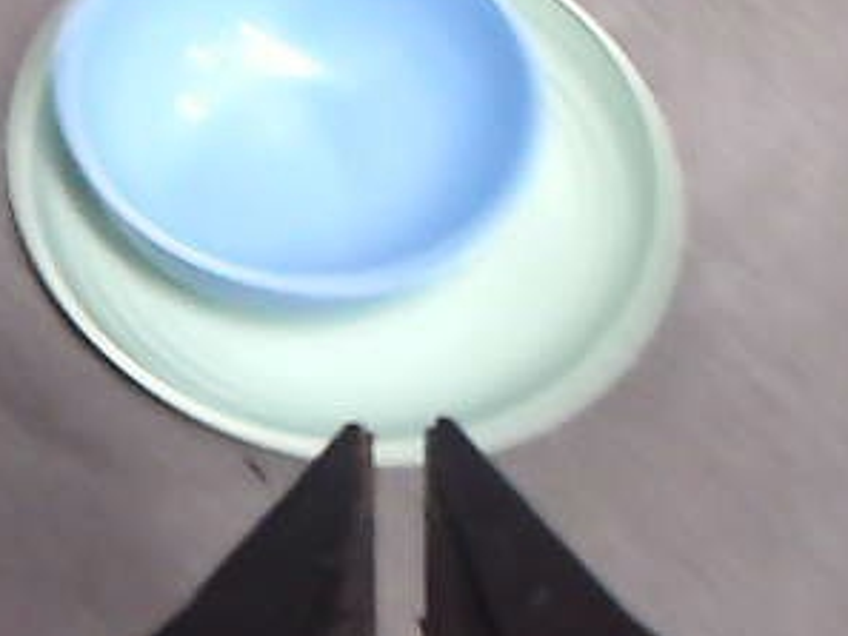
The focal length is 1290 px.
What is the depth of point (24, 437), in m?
0.352
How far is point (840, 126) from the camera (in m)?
0.460
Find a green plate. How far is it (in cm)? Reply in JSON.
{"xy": [535, 326], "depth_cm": 39.5}
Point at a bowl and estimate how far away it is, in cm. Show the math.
Location: (295, 92)
Opposite edges: (52, 99), (538, 99)
Size in pixels = 538 − 52 = 486 px
True size ≈ 14.5 cm
Distance = focal length × true size ÷ size in pixels = 1290 × 14.5 ÷ 486 = 38.5 cm
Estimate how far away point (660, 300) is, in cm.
40.7
